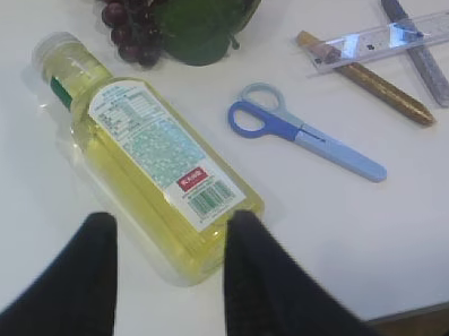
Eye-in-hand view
end effector approach distance the yellow bottle at pixel <144, 157> = 8.0 in
sideways alignment to the yellow bottle at pixel <144, 157> = 0.5 in left
